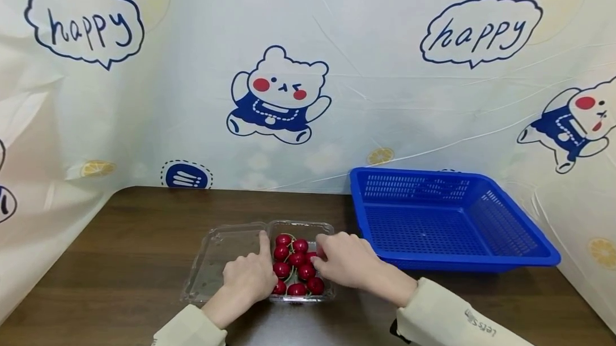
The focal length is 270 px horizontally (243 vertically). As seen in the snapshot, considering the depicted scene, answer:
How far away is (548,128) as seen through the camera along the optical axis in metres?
0.570

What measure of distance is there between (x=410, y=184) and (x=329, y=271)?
394 mm

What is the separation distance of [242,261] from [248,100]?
31.9 centimetres

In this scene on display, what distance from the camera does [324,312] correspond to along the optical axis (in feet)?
1.452

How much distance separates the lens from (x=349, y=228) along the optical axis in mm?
621

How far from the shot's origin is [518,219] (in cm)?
53.8

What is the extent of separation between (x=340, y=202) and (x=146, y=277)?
46.2cm

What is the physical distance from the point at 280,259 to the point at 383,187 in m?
0.315

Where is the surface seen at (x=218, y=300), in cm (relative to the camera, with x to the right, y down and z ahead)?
(-11.7, 18.5, 34.7)

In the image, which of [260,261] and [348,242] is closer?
[348,242]

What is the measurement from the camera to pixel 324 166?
64.0cm

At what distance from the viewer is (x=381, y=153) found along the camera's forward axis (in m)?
0.610

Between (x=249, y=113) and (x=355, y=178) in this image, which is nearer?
(x=249, y=113)

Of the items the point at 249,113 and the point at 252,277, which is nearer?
the point at 252,277

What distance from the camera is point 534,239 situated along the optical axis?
50.2cm

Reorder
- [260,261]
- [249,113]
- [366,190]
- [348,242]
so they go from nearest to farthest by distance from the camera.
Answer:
[348,242] → [260,261] → [249,113] → [366,190]

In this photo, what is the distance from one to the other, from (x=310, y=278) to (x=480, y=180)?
47.8cm

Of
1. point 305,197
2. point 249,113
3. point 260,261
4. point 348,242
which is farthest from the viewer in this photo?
point 305,197

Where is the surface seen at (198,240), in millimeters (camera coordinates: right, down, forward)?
(-225, 154, 548)

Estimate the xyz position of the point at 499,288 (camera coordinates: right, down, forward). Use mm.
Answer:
(372, 249, 515)

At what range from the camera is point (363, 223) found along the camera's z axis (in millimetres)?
485

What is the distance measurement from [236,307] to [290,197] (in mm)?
396

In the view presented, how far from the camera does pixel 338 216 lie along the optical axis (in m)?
0.652
